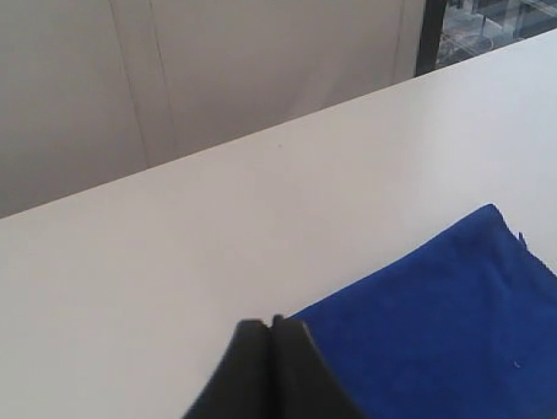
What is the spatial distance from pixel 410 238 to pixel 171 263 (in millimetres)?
247

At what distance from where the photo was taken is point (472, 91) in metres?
0.858

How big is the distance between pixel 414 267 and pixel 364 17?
0.462m

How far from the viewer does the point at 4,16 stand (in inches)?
24.89

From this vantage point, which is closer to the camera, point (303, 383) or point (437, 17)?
point (303, 383)

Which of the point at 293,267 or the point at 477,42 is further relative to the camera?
the point at 477,42

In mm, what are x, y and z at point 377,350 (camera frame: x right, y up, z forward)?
(82, -117, 506)

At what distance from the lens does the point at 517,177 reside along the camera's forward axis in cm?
69.9

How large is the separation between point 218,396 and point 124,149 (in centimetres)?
74.9

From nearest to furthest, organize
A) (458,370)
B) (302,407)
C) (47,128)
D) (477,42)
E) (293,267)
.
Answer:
(302,407)
(458,370)
(293,267)
(47,128)
(477,42)

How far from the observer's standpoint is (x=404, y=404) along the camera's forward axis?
0.467m

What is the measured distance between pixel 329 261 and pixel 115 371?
22.8cm

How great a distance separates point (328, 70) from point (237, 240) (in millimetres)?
385

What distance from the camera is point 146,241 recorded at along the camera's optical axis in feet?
2.108

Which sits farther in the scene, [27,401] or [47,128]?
[47,128]

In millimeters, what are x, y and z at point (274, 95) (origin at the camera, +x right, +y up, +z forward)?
(-6, 168, 884)

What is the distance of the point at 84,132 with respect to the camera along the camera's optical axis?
0.756 metres

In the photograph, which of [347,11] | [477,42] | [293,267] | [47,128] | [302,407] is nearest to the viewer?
[302,407]

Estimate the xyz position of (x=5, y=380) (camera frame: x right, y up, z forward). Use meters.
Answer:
(-0.233, -0.145, 0.514)

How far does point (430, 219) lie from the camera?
651mm

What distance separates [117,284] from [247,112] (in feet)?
1.220

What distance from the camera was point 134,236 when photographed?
2.128 ft

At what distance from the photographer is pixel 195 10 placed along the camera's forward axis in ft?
2.431
